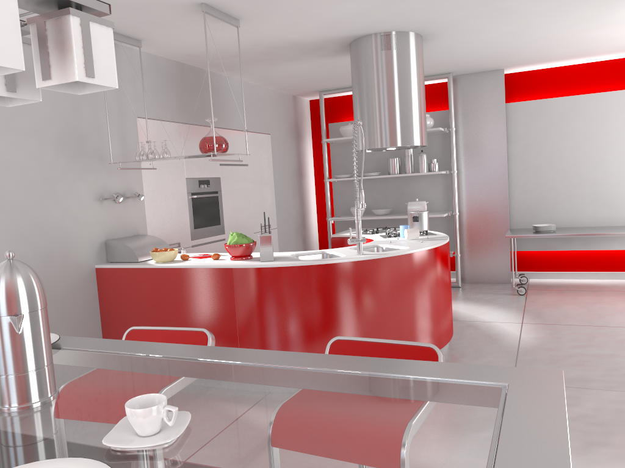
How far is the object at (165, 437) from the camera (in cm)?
83.9
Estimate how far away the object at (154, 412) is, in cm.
83.2
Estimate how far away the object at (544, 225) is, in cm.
609.2
